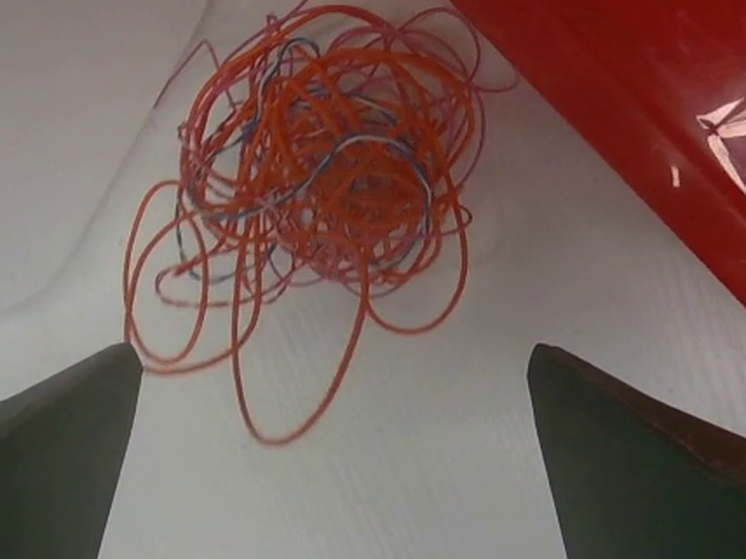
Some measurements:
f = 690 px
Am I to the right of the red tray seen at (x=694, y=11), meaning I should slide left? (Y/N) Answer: N.
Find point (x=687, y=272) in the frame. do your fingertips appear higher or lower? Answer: Lower.
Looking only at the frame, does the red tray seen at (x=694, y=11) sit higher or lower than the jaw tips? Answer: Higher.
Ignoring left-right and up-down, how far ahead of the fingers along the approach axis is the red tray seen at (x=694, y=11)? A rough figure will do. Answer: 126mm.
